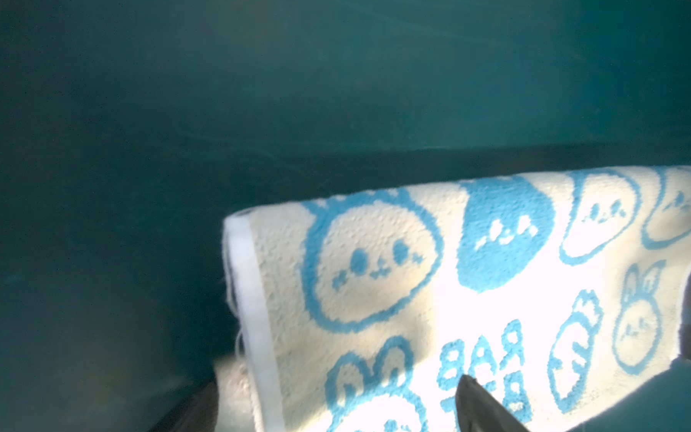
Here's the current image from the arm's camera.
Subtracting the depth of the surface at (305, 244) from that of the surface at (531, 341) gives 46 mm.
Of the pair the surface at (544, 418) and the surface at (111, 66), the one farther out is the surface at (544, 418).
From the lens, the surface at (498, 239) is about 99 mm away.
